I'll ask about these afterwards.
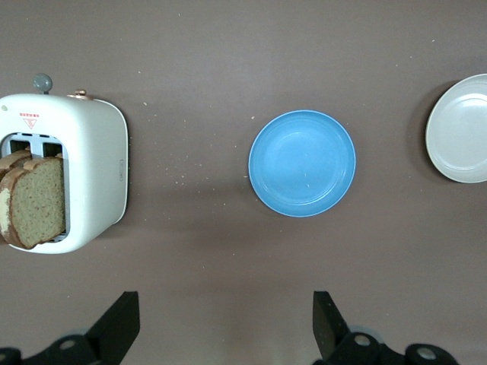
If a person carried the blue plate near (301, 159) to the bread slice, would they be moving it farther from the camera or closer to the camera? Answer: Closer
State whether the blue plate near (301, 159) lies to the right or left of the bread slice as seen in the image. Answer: Right
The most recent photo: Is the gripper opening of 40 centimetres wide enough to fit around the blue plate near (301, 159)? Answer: Yes
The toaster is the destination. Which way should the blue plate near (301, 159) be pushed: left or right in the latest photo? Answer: Left
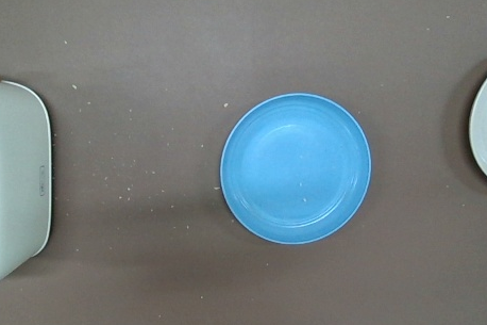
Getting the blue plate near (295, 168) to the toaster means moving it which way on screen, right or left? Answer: Left
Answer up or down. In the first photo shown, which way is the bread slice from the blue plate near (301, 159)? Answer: Down
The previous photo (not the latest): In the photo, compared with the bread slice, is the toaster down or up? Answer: Up
